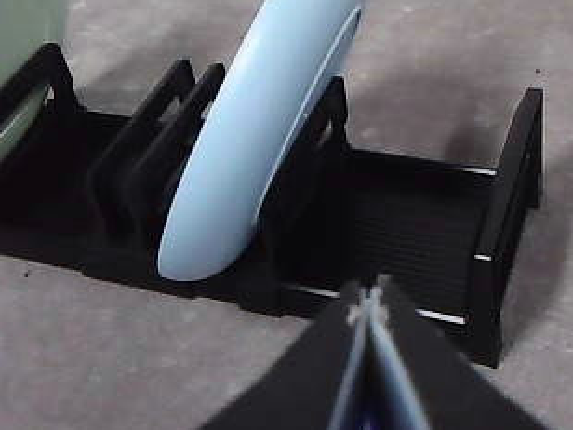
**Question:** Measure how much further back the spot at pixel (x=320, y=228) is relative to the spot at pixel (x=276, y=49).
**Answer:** 16.2 cm.

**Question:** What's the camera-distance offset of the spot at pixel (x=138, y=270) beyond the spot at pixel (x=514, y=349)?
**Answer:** 6.2 cm.

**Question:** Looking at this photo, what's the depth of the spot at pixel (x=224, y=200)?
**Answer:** 34.3 cm.

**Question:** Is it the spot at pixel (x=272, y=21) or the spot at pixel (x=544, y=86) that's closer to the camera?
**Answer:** The spot at pixel (x=272, y=21).

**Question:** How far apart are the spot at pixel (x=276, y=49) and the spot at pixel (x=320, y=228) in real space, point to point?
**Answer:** 17.8 cm.

